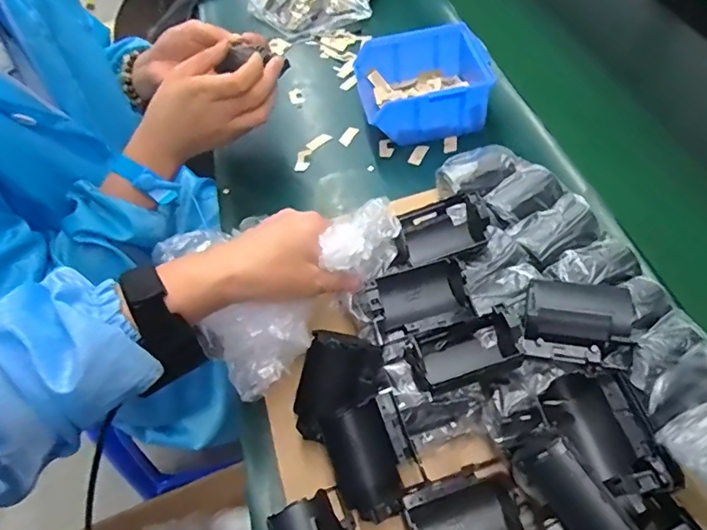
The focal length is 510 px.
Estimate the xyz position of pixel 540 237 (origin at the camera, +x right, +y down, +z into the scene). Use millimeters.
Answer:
(150, -22, 414)

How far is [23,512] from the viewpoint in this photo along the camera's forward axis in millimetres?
1082

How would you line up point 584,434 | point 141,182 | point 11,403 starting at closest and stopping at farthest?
point 11,403, point 584,434, point 141,182

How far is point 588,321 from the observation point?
0.327 m

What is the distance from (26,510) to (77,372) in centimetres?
107.1

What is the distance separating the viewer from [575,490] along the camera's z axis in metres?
0.261

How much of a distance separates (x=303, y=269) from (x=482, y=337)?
0.443 feet

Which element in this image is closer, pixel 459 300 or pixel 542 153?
pixel 459 300

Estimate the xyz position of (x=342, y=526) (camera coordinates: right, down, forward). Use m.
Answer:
(-0.007, 0.163, 0.321)

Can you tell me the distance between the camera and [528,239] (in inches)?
16.37

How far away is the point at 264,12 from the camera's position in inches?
30.46

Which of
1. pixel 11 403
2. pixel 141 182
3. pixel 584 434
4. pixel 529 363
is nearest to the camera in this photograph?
pixel 11 403

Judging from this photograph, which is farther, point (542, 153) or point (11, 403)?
point (542, 153)

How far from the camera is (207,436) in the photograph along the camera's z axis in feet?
2.476

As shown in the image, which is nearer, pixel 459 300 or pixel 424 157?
pixel 459 300

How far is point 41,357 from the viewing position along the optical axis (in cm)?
27.6

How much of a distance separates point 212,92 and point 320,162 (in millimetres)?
141

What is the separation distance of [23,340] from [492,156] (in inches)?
15.04

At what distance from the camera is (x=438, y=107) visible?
0.534 metres

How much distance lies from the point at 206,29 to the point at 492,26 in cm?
71.5

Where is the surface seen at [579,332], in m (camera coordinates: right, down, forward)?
(0.145, 0.043, 0.330)

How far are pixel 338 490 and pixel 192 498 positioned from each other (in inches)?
25.06

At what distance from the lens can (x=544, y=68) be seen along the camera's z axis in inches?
45.47
